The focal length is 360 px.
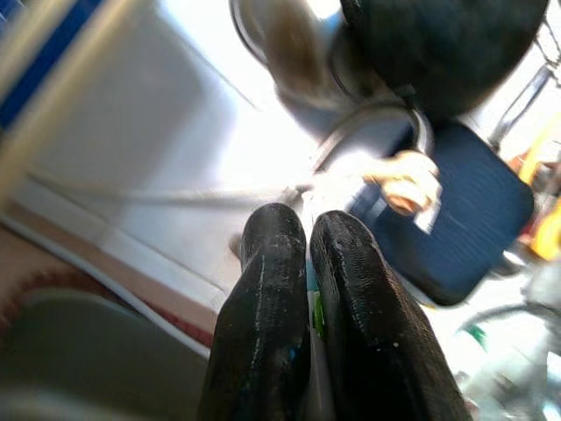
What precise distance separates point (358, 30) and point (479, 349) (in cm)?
71.8

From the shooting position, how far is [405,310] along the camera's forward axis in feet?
0.20

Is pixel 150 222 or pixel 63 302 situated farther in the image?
pixel 150 222

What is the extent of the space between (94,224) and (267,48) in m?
0.31

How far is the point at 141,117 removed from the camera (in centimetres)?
43.6

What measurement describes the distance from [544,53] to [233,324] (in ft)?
2.56

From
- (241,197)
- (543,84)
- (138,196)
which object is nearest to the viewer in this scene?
(138,196)

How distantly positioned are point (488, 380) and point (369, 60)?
76.8 centimetres

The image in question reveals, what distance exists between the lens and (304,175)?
0.53 m

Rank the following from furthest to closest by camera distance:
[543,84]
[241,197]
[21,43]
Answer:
[543,84], [241,197], [21,43]

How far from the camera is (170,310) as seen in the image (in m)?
0.46

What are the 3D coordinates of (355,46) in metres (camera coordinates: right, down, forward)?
(0.074, -0.166, 0.359)

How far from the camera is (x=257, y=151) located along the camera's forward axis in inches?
19.85

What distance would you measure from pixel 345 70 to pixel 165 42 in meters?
0.22

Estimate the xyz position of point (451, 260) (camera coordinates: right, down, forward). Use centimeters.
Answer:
(28.2, 8.4, 58.7)

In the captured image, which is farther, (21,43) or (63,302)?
(63,302)

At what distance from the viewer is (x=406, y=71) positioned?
0.35 m

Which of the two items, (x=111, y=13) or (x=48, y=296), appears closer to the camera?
(x=111, y=13)

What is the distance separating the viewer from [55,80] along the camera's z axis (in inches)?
9.95

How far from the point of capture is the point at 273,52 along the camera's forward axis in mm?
395

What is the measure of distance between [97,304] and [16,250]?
0.10 meters

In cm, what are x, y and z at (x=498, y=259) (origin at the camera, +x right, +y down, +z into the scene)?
(37.7, 8.7, 61.3)

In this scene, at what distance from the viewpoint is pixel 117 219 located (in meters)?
0.46
